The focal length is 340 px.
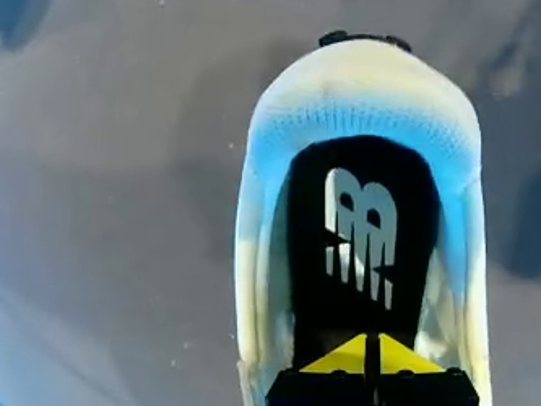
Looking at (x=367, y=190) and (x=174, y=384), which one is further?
(x=174, y=384)

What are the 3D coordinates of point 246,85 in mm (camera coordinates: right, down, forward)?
(-15, -59, 168)

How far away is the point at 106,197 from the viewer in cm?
19.5

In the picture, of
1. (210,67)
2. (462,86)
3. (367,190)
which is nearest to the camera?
(367,190)

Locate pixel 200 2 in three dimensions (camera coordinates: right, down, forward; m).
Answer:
(-0.046, -0.108, 0.165)

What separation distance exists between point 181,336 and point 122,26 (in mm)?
191

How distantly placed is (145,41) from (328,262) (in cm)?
15.8

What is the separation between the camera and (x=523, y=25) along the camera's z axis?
132 millimetres

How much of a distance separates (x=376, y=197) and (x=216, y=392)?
0.176m

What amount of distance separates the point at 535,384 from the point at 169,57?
323mm

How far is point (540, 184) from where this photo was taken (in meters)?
0.146

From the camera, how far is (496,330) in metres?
0.165

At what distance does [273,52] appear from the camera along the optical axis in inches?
6.41

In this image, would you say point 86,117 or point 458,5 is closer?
point 458,5

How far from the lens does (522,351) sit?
165mm

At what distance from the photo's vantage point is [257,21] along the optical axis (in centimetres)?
16.2

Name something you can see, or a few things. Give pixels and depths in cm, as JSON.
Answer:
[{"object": "black insole", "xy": [354, 226], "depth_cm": 12.5}]

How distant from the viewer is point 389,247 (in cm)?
12.4
